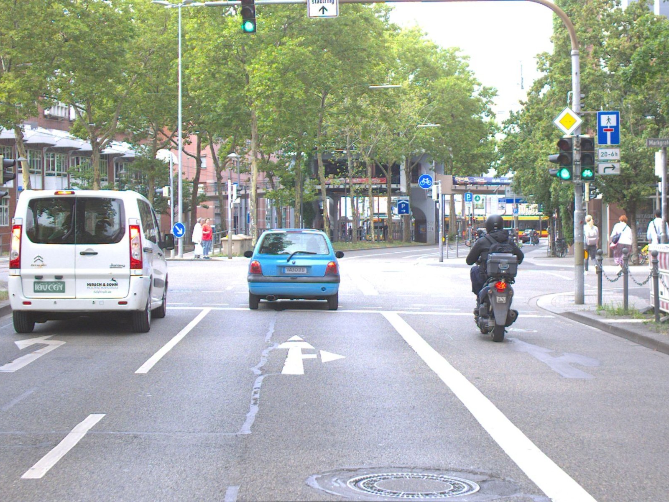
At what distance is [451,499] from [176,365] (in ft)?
24.0

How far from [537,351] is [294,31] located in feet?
171

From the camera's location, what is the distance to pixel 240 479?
8626 millimetres

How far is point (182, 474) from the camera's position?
28.8ft

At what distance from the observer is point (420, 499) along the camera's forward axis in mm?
8180

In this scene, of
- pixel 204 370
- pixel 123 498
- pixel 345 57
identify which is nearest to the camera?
pixel 123 498

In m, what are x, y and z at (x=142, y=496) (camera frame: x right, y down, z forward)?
(-1.08, 1.38, 8.09)

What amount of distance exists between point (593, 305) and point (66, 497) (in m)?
19.6

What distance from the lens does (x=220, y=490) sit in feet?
27.0

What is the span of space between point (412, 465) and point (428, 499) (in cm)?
95

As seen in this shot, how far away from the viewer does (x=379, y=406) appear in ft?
39.6

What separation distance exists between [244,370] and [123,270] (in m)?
4.46

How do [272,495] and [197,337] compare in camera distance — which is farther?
[197,337]

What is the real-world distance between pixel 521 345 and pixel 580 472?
28.3 ft

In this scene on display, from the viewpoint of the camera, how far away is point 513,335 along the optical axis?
17777 mm

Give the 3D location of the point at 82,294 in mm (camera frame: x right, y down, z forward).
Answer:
(-3304, 564, 18840)

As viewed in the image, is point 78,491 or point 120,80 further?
point 120,80

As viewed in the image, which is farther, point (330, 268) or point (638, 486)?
point (330, 268)

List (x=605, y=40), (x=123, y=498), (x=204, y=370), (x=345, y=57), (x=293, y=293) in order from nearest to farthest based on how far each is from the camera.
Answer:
(x=123, y=498)
(x=204, y=370)
(x=293, y=293)
(x=605, y=40)
(x=345, y=57)

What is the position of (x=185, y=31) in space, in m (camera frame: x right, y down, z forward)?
(-8.15, -11.97, 78.64)

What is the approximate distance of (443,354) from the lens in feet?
55.4

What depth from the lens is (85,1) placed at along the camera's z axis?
70.5 m

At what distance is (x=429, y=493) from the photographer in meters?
8.28
